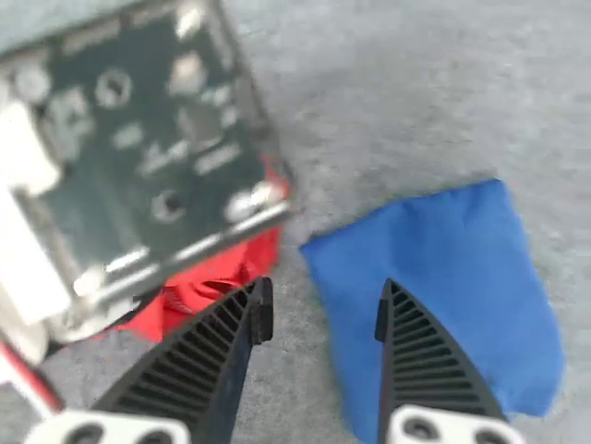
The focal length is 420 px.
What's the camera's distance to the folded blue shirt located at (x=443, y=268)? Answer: 26.1 centimeters.
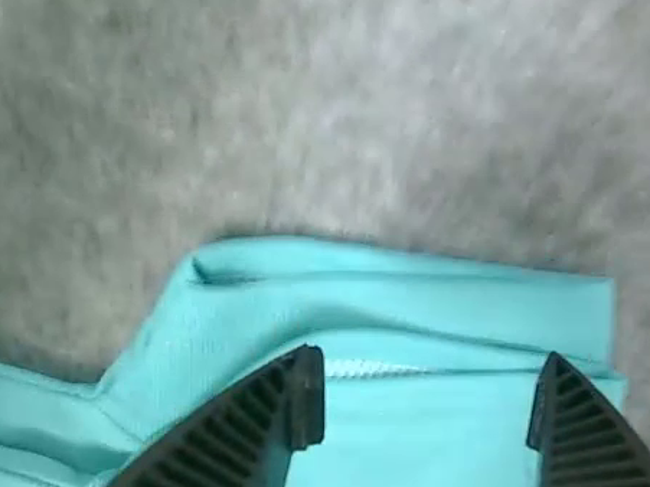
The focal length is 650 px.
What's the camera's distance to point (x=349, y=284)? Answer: 16.5 centimeters.
